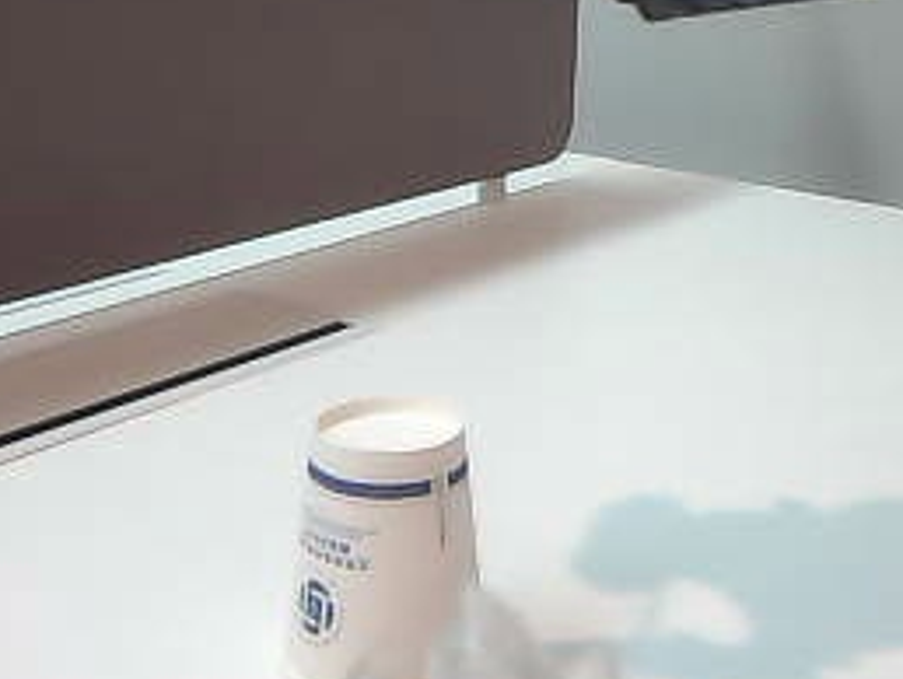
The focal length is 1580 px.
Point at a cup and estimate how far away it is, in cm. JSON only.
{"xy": [383, 572], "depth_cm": 52.7}
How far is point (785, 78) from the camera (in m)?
1.521
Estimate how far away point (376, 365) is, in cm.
86.2
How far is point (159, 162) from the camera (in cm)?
95.7
